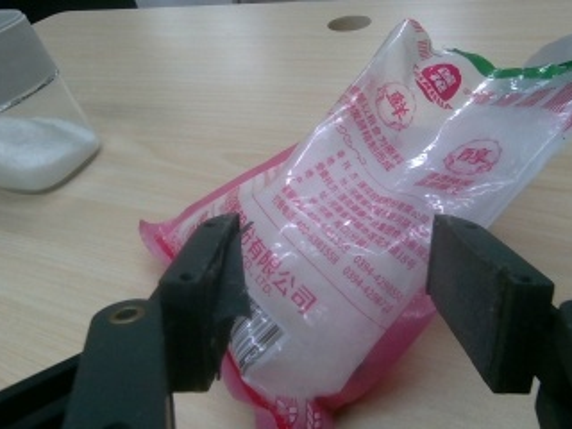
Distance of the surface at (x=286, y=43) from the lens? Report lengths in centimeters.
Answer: 41.9 centimeters
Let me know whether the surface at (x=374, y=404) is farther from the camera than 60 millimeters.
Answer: Yes
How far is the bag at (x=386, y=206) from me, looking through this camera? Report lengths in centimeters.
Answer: 13.6 centimeters
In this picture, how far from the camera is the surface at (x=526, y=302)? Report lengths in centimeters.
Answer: 6.6 centimeters
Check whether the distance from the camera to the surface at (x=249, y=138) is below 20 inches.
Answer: Yes
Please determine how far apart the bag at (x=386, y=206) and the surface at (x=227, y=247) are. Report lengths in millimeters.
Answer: 68 millimeters
